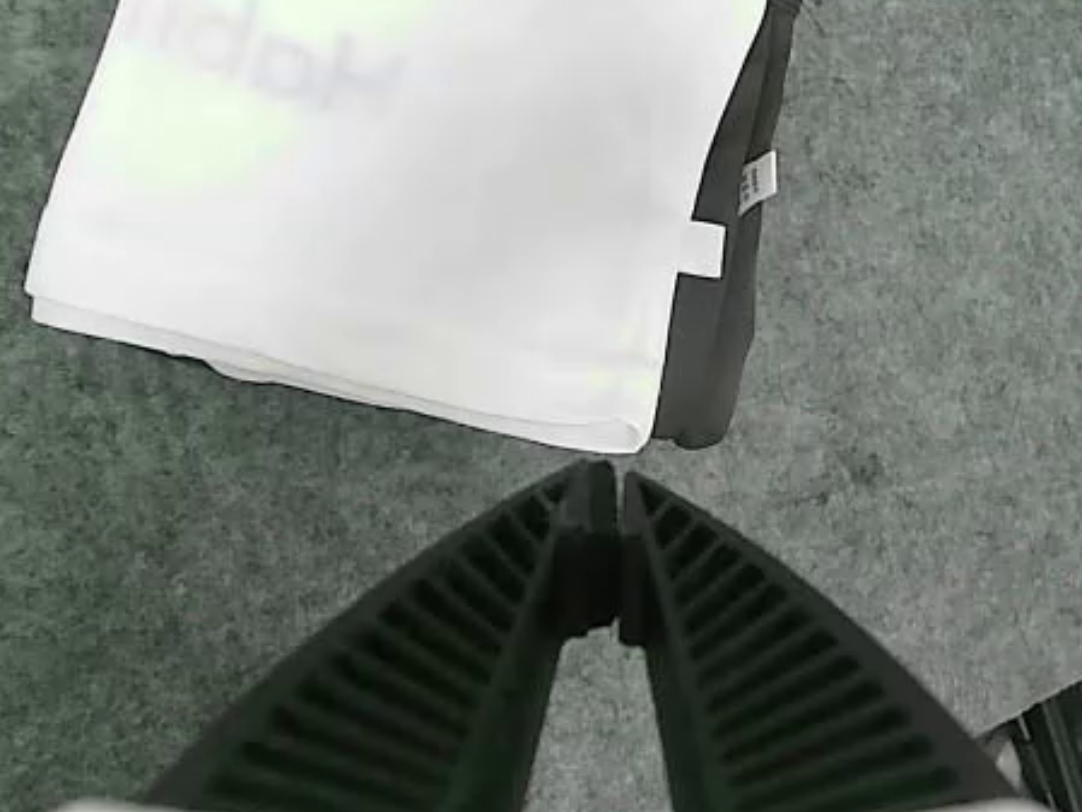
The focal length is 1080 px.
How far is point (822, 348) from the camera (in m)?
0.372
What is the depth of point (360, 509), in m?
0.306
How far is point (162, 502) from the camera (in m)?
0.286
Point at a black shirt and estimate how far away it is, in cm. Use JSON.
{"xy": [726, 295], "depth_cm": 28.6}
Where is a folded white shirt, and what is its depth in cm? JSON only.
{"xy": [401, 78], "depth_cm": 26.1}
